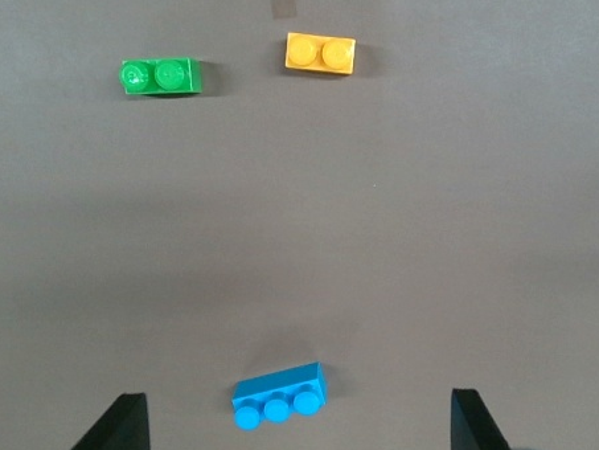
would 0.3 metres of forward travel leave the gripper short of the blue brick
Yes or no? yes
What's the straight-line gap from fingertip to the yellow block? Report lengths in m. Estimated at 0.366 metres.
how far left or right do the fingers have to go to be in line with the blue brick
Report lengths in m. Roughly 0.050 metres left.
